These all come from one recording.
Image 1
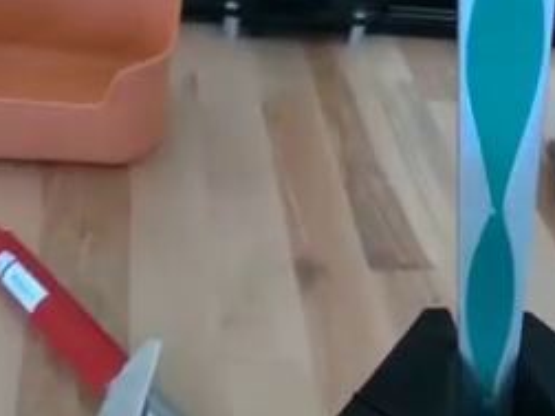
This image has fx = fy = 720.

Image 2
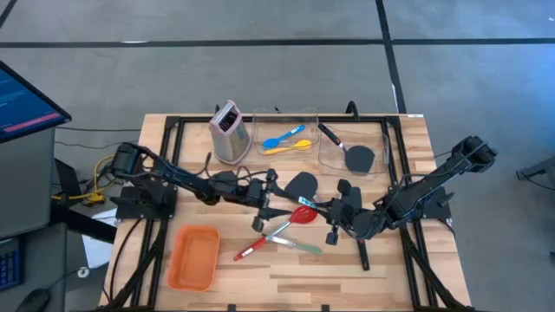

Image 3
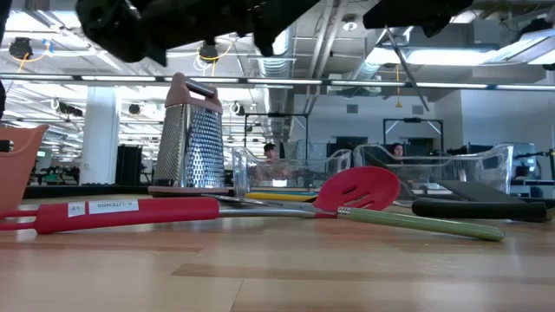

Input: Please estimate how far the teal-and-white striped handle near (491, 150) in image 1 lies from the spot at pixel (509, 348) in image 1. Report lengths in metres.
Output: 0.023 metres
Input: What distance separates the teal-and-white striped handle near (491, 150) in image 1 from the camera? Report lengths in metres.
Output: 0.074 metres
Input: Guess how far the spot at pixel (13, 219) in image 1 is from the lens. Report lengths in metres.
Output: 0.424 metres
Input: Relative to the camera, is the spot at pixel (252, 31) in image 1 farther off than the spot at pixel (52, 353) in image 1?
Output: yep
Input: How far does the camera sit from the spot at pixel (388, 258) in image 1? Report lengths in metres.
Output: 0.427 metres
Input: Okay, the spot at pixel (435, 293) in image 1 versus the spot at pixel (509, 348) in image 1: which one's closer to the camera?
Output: the spot at pixel (509, 348) in image 1
